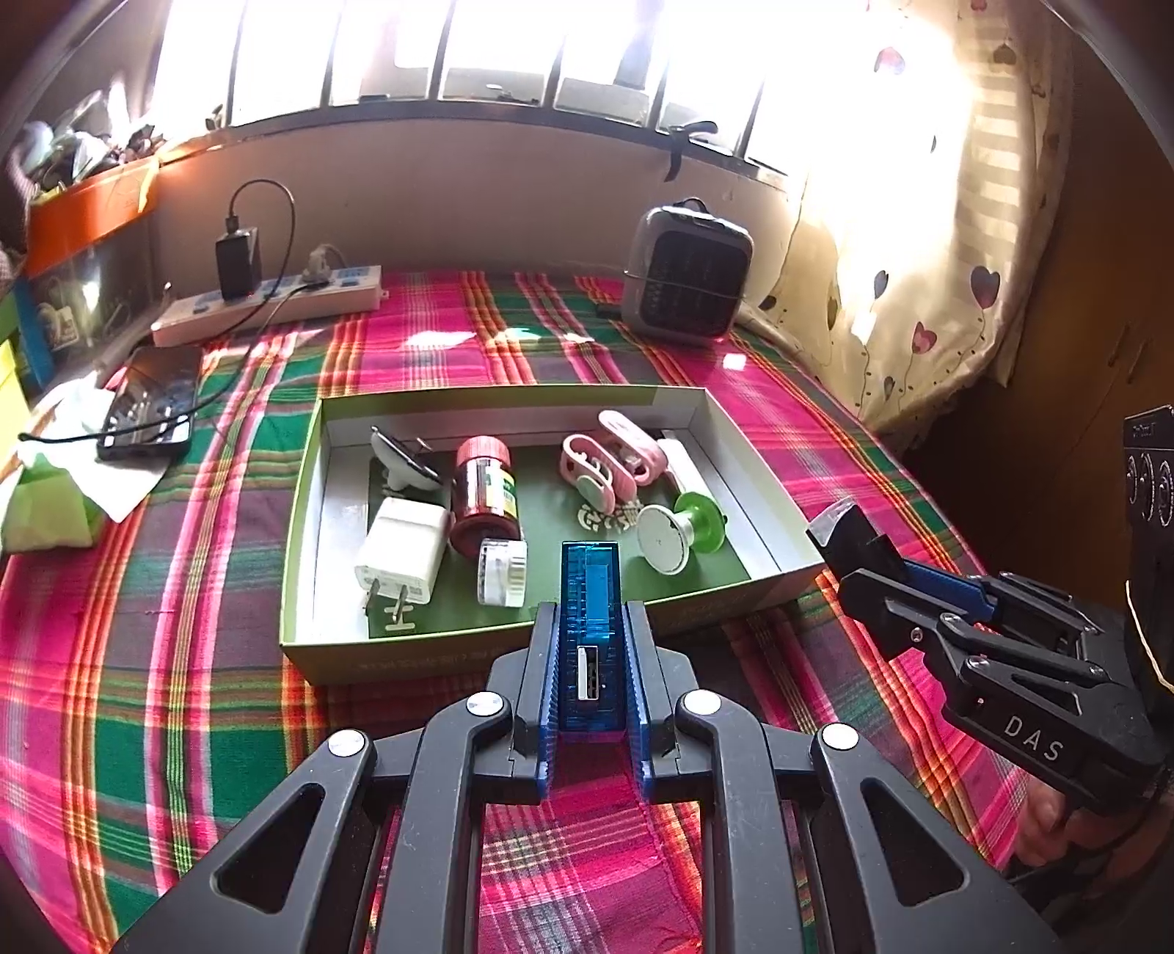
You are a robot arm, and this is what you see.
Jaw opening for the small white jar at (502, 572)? 1.9 cm
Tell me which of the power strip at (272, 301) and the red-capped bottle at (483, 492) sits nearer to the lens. the red-capped bottle
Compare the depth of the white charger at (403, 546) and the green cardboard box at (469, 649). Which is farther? the white charger
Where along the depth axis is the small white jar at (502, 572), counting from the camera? 17.1 cm
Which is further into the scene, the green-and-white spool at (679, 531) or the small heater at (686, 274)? the small heater
